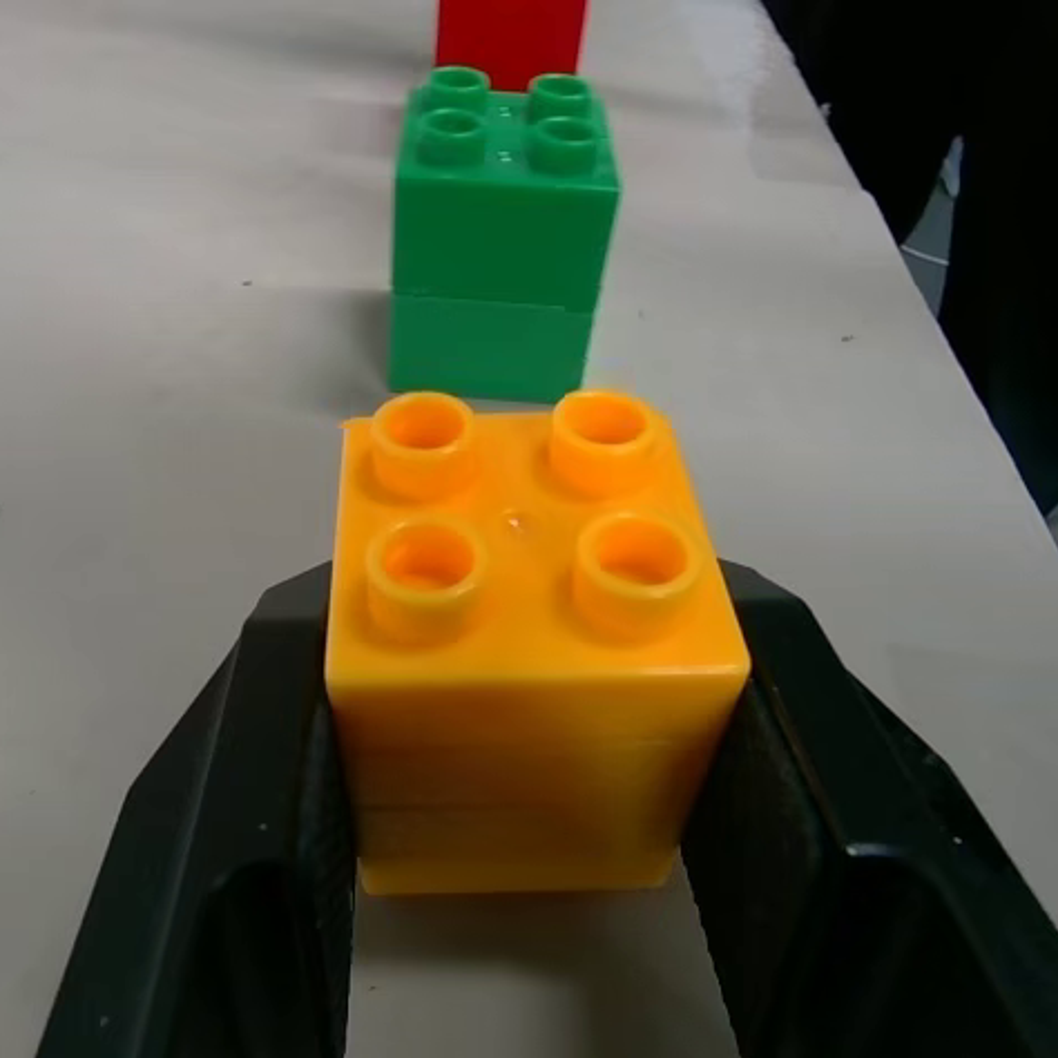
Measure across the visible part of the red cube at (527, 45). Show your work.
Physical span: about 2.9 cm
Edges: (436, 45), (581, 45)
Span in the image = 581 - 436 = 145 px
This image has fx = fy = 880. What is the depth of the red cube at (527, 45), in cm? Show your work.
Distance = focal length * physical span / span in the image = 880 * 2.9 / 145 = 17.6 cm
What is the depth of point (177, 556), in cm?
11.2
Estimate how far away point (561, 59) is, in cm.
17.8
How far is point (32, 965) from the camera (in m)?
0.078
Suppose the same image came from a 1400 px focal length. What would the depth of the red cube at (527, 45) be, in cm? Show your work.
Distance = focal length * physical span / span in the image = 1400 * 2.9 / 145 = 28.0 cm
